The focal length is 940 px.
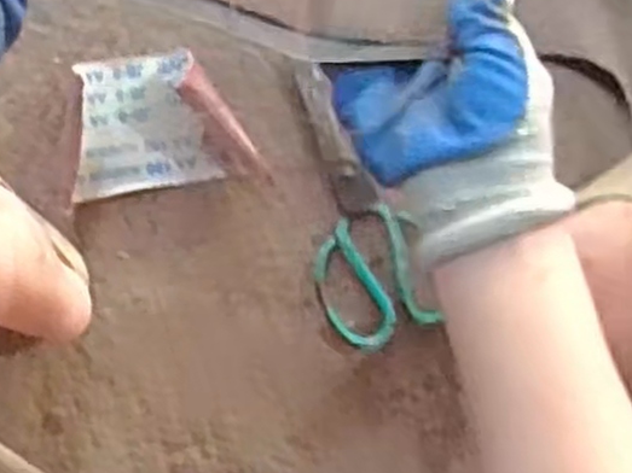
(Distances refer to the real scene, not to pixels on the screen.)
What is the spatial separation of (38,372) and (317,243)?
241 millimetres

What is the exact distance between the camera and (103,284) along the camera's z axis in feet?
2.366

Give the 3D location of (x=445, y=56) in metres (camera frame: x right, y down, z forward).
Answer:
(0.056, -0.082, 0.430)

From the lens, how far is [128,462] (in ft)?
2.413

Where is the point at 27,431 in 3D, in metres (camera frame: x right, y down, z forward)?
(-0.226, 0.152, 0.724)

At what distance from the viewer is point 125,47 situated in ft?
2.379

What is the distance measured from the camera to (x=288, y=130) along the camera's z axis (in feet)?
2.419

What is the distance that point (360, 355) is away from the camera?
0.755m

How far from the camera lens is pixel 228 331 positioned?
749 millimetres

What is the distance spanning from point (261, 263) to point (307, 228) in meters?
0.045

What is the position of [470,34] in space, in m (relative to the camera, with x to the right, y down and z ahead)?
(0.064, -0.087, 0.411)

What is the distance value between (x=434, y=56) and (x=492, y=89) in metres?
0.044

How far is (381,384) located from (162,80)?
11.43 inches

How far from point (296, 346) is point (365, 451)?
3.77 inches

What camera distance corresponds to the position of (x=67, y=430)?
723 millimetres

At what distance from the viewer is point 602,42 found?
469 mm

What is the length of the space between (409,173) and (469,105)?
3.7 cm

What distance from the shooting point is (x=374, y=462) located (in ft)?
2.519
